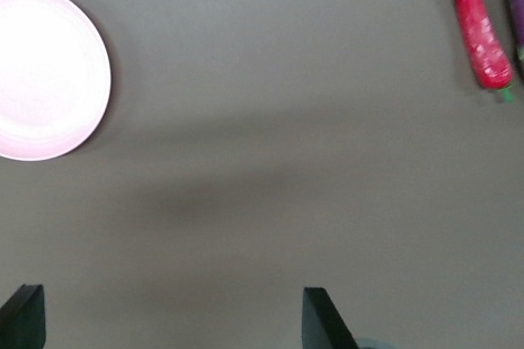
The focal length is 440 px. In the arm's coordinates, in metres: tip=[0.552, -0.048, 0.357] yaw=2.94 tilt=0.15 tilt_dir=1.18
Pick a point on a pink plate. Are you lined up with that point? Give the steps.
Pink plate: at (21, 71)
Going straight down, the gripper lands at: (202, 113)
Offset right in the picture: about -0.208 m
Offset up in the picture: about 0.053 m
Picture right, in the arm's axes = (cos(yaw), sin(yaw)) = (cos(2.94), sin(2.94)) = (-0.980, 0.200)
Picture up, in the arm's axes = (-sin(yaw), cos(yaw)) = (-0.200, -0.980)
Move = offset right * picture right + offset up * picture up = -0.208 * (-0.980, 0.200) + 0.053 * (-0.200, -0.980) = (0.193, -0.094) m
Goal = tip + move = (0.552, -0.048) + (0.193, -0.094) = (0.745, -0.142) m
Length of the move = sqrt(0.193^2 + (-0.094)^2) = 0.215 m
Lined up (within 0.02 m)? 0.215 >= 0.02, so no
